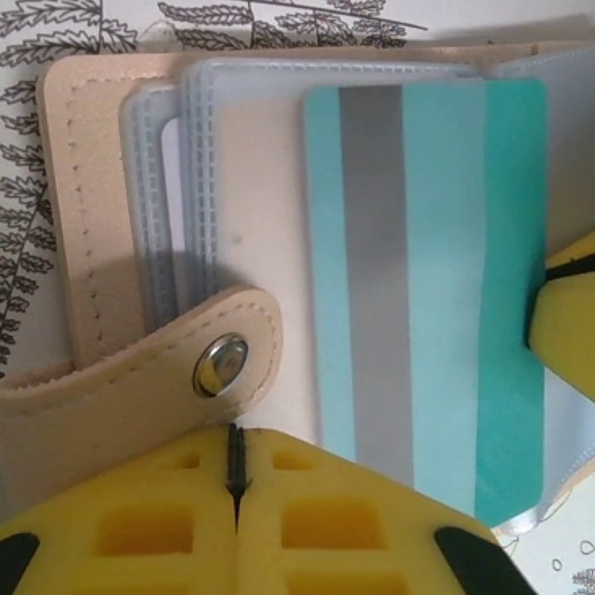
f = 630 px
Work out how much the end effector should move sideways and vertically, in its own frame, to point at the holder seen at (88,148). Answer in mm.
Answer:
left: 20; up: 45
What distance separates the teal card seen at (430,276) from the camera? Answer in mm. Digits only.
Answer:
111
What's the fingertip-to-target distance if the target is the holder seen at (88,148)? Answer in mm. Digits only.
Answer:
50
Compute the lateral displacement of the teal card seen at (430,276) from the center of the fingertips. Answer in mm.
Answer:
right: 35
